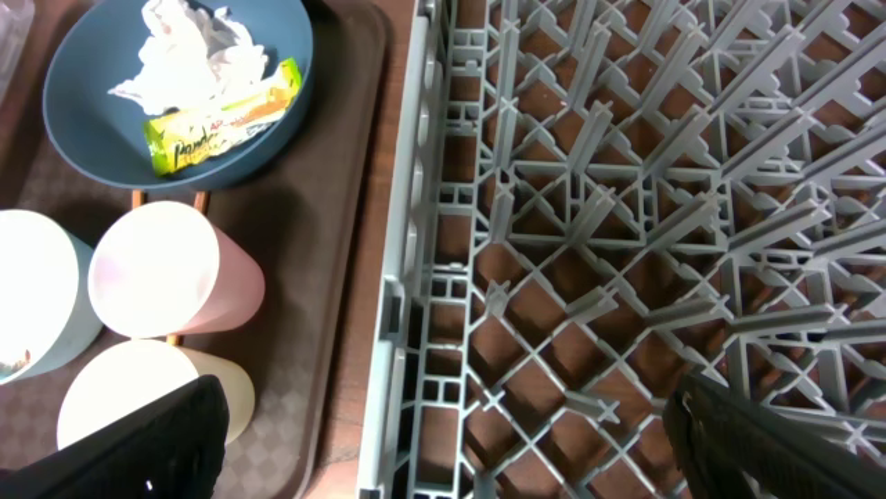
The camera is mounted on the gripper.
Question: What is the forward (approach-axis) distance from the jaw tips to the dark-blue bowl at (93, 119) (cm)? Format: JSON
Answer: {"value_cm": 27.6}

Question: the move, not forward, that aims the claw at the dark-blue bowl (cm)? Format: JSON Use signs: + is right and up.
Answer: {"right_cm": -26.6, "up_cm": 1.9}

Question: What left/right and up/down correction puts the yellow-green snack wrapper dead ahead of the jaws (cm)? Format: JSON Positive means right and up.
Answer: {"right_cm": -18.8, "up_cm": 0.8}

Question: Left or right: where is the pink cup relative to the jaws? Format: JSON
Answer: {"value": "left"}

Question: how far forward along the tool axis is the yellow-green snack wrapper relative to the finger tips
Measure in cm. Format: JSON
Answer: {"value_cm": 27.4}

